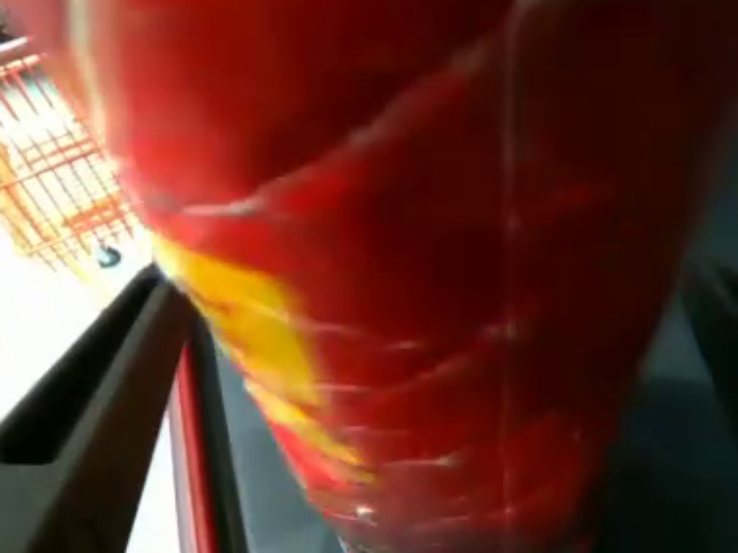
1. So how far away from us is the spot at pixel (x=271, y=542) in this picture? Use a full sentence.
The spot at pixel (x=271, y=542) appears at a camera distance of 6.3 inches.
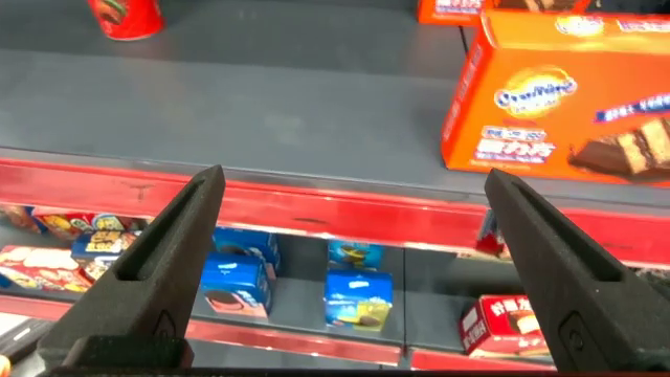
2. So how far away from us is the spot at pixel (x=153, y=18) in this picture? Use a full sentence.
The spot at pixel (x=153, y=18) appears at a camera distance of 13.3 inches.
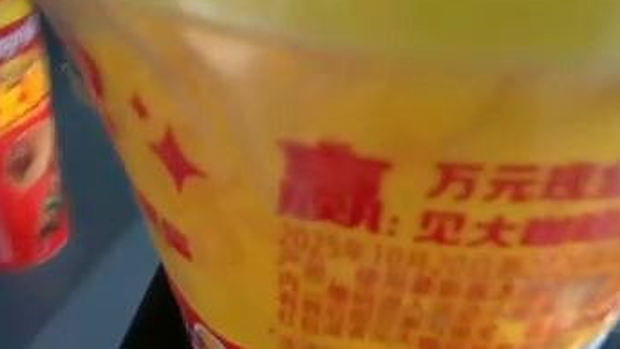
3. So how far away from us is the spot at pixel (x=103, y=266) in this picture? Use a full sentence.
The spot at pixel (x=103, y=266) appears at a camera distance of 14.2 inches.
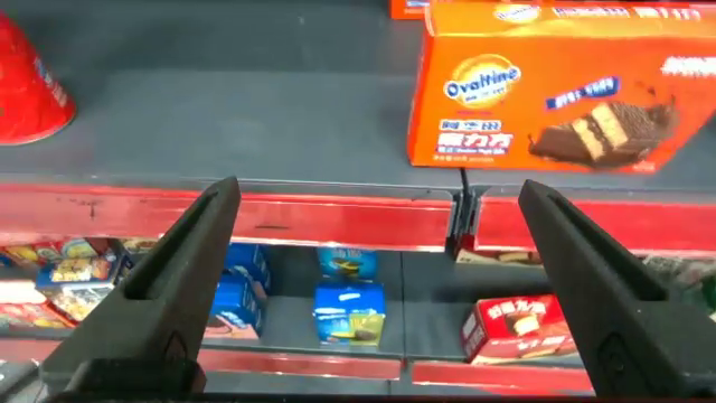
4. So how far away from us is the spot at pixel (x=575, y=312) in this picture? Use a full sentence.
The spot at pixel (x=575, y=312) appears at a camera distance of 3.7 inches.
